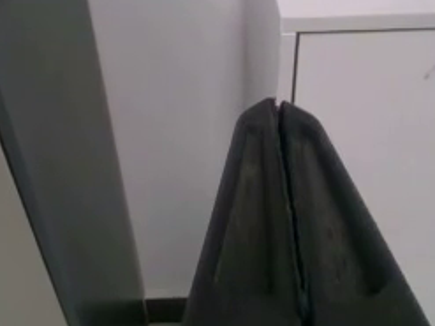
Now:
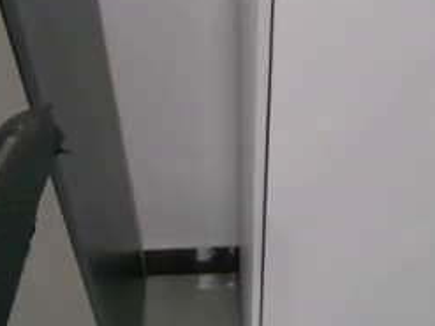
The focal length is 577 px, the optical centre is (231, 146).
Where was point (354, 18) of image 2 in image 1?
[383, 123]
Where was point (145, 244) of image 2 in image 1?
[147, 293]
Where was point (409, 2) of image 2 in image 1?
out of view
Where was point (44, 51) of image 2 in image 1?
[41, 146]
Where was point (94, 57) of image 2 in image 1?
[95, 123]
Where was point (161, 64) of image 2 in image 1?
[165, 121]
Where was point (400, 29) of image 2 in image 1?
[432, 133]
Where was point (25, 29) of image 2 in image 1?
[19, 133]
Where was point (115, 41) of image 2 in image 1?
[117, 99]
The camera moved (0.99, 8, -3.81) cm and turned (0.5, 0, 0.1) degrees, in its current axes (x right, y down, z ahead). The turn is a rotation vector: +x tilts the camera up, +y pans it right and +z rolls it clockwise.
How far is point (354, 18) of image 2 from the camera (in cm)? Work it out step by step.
Same point in image 1: (383, 123)
Lens distortion: small
Corrected for the turn = (383, 123) rotated by (-0.5, 0, -0.1) degrees = (383, 128)
Parallax in y = 128 - 18 = 110 px
Pixels from centre = 128 - 146 = -18 px
Depth = (focal length × move down - pixels from centre × move ahead) / parallax = (577 × 8 - (-18) × (-3.81)) / 110 = (4616 - 68.58) / 110 = 4547.42 / 110 = 41.3 cm
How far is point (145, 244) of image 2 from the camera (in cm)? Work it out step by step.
Same point in image 1: (147, 293)
Lens distortion: small
Corrected for the turn = (147, 293) rotated by (-0.5, 0, -0.1) degrees = (147, 299)
Parallax in y = 299 - 244 = 55 px
Pixels from centre = 299 - 146 = 153 px
Depth = (focal length × move down - pixels from centre × move ahead) / parallax = (577 × 8 - 153 × (-3.81)) / 55 = (4616 - (-582.93)) / 55 = 5198.93 / 55 = 94.5 cm
